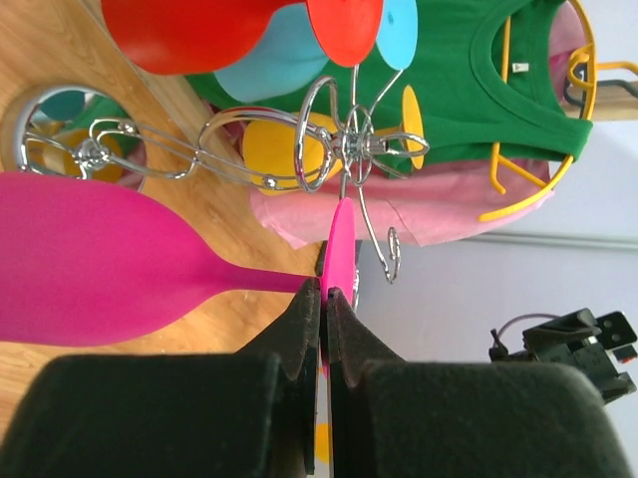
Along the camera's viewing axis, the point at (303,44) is thirty centimetres out.
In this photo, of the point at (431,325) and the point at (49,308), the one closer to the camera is the point at (49,308).
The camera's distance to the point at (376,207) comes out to forty-three centimetres.
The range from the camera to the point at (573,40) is forty-five centimetres.
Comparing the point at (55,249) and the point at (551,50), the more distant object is the point at (551,50).
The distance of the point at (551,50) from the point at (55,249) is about fifty-four centimetres.
